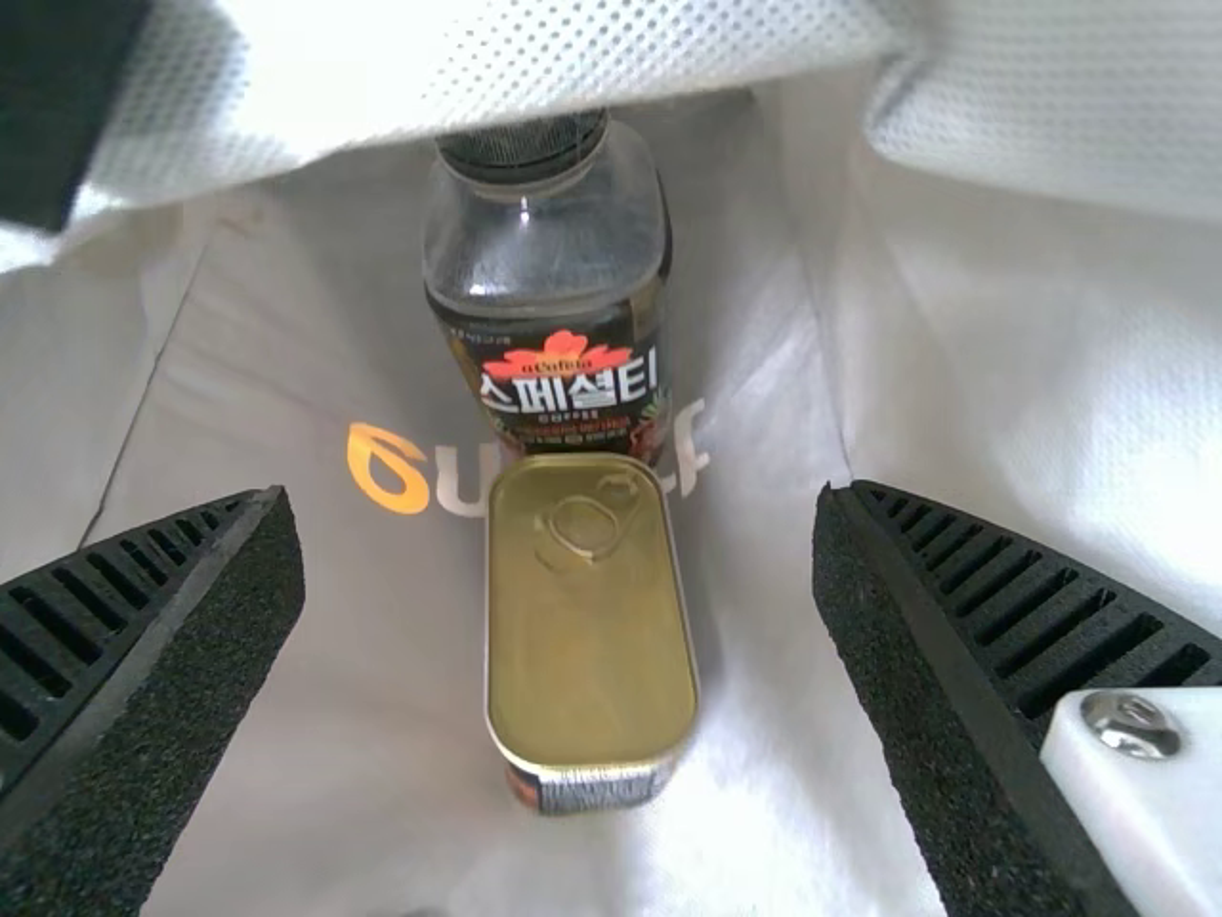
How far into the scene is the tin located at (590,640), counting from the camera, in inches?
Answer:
Estimated at 8.2 in.
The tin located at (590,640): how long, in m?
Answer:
I'd put the tin located at (590,640) at 0.107 m.
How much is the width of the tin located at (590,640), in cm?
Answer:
The tin located at (590,640): about 5.7 cm.
